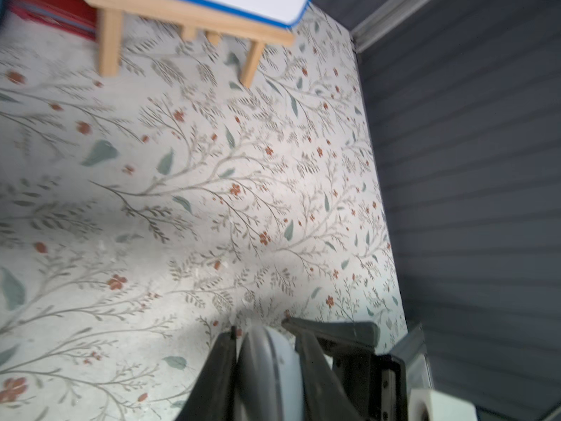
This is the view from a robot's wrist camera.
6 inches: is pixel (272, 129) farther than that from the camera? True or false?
true

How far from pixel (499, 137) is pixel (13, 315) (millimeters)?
Between pixel (13, 315) and pixel (499, 137), the distance is 739 millimeters.

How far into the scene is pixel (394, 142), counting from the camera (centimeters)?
The camera is separated from pixel (394, 142) by 63.8 centimeters.

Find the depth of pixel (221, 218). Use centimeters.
The range from the camera to pixel (221, 218) is 28.8 centimeters.

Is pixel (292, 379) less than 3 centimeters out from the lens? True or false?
false

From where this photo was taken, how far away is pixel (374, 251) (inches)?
Along the camera's viewing axis, pixel (374, 251) is 20.5 inches out.

